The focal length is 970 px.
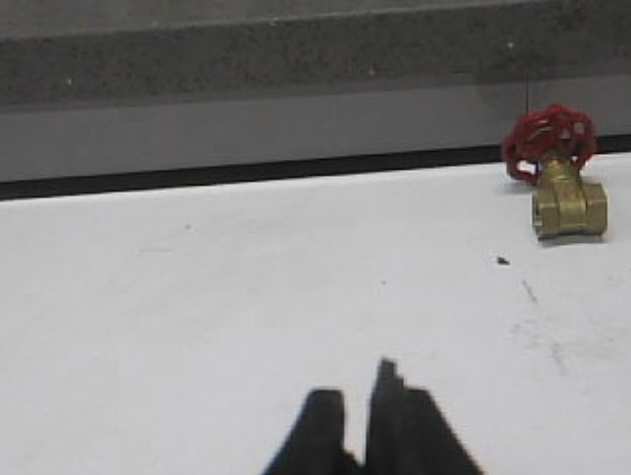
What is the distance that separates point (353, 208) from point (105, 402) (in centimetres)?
18.8

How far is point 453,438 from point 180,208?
18.17 inches

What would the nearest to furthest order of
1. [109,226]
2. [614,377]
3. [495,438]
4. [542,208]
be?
[495,438], [614,377], [542,208], [109,226]

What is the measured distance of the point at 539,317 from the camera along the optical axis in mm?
430

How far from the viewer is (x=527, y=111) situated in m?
0.560

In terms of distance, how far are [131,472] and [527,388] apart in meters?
0.157

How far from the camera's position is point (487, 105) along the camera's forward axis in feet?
1.832

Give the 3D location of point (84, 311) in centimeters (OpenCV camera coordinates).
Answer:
(-11.0, 3.5, 47.0)

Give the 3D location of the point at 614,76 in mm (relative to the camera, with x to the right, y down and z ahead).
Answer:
(171, -92, 547)

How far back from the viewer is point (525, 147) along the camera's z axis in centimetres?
52.3

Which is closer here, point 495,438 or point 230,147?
point 495,438

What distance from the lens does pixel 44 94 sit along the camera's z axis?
56.0 cm

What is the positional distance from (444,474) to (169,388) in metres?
0.325

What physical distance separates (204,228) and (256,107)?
0.265 feet

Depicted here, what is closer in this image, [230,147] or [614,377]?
[614,377]

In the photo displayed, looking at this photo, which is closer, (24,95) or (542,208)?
(542,208)

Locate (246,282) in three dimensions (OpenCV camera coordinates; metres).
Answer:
(-0.034, 0.022, 0.480)

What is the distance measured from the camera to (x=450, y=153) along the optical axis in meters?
0.576

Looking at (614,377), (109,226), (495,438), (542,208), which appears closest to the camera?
(495,438)

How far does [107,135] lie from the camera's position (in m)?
0.574

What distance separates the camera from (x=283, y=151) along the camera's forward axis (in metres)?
0.578

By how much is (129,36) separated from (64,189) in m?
0.107

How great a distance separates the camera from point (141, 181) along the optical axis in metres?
0.590
